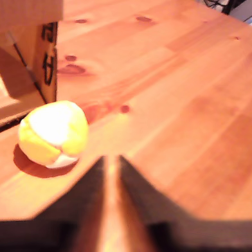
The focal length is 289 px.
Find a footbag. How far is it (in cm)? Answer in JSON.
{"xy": [53, 133], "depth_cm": 22.0}
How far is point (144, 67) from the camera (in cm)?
37.8
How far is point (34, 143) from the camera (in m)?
0.22
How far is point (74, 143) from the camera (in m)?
0.23
